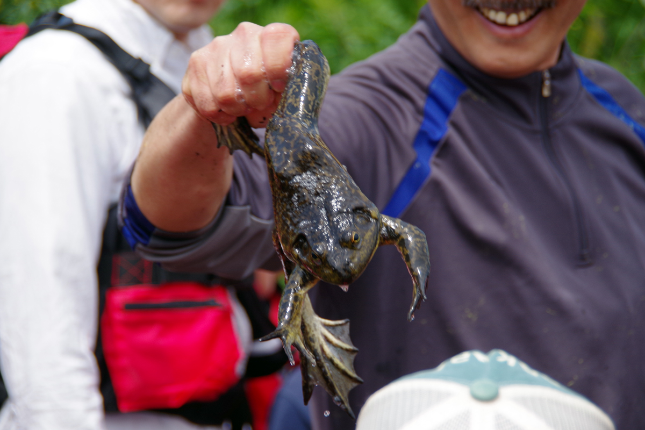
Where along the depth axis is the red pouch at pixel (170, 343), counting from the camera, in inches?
Around 56.8 in.
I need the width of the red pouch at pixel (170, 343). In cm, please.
Just about 22.0 cm.
